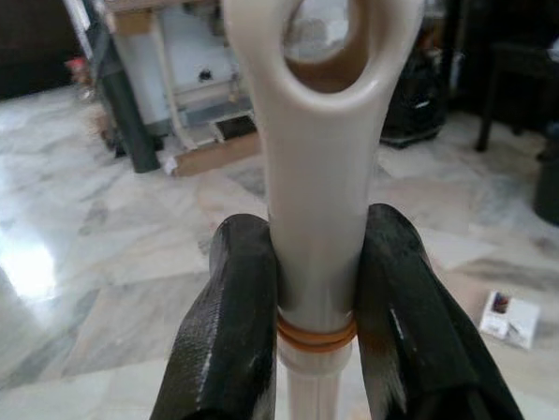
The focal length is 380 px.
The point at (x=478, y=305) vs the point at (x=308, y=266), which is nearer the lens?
point at (x=308, y=266)

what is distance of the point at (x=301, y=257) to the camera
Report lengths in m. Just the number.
0.079

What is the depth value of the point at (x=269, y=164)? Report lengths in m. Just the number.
0.075

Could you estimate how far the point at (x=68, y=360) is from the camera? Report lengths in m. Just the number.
0.989

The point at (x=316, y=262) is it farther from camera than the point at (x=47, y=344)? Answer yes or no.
no

